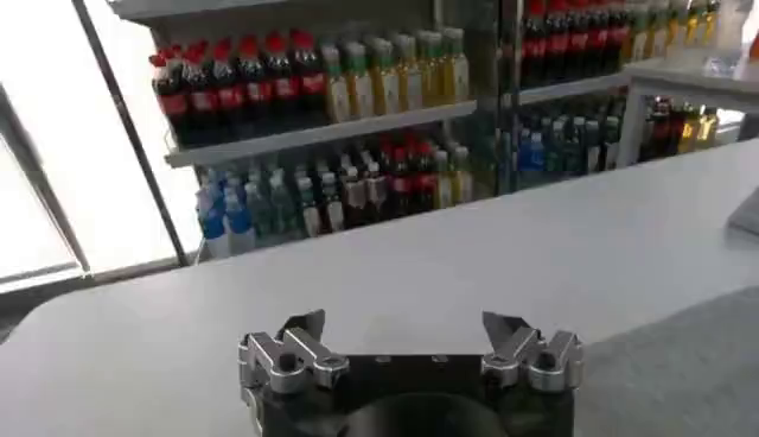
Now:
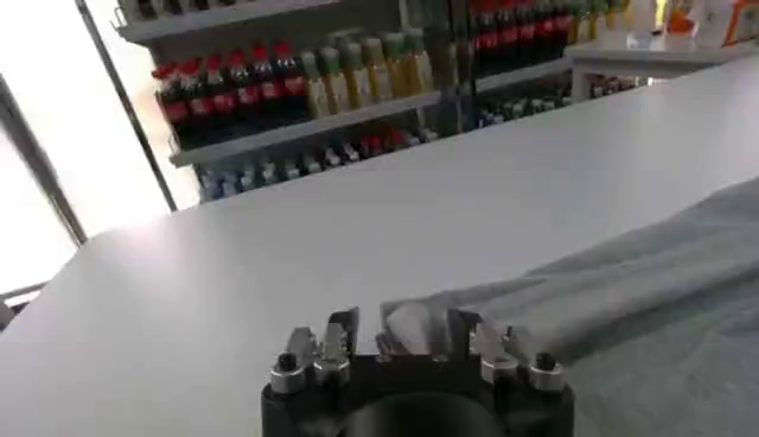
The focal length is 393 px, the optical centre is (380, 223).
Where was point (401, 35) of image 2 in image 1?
[438, 34]
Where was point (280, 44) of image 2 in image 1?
[299, 34]
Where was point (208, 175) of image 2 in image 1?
[208, 175]
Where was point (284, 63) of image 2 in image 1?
[302, 57]
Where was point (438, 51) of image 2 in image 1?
[482, 54]
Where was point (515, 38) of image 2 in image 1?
[564, 47]
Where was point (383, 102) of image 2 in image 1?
[412, 110]
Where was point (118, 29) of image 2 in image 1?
[112, 4]
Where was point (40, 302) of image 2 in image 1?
out of view
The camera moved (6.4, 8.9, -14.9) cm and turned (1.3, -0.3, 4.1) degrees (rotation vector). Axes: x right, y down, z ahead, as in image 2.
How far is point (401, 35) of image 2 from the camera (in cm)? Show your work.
In image 1: (438, 34)
Lens distortion: small
With the camera's turn undone = (438, 34) rotated by (-1.3, 0.3, -4.1) degrees = (426, 41)
Parallax in x = 426 − 401 = 25 px
Pixels from centre = 426 − 380 = 46 px
Depth = (focal length × move right − pixels from centre × move ahead) / parallax = (393 × 6.4 − 46 × (-14.9)) / 25 = (2515.2 − (-685.4)) / 25 = 3200.6 / 25 = 128.0 cm
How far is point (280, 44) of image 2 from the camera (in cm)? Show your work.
In image 1: (299, 34)
Lens distortion: small
With the camera's turn undone = (299, 34) rotated by (-1.3, 0.3, -4.1) degrees = (289, 51)
Parallax in x = 289 − 280 = 9 px, too small to triangulate
Depth by eye ≈ 126.6 cm
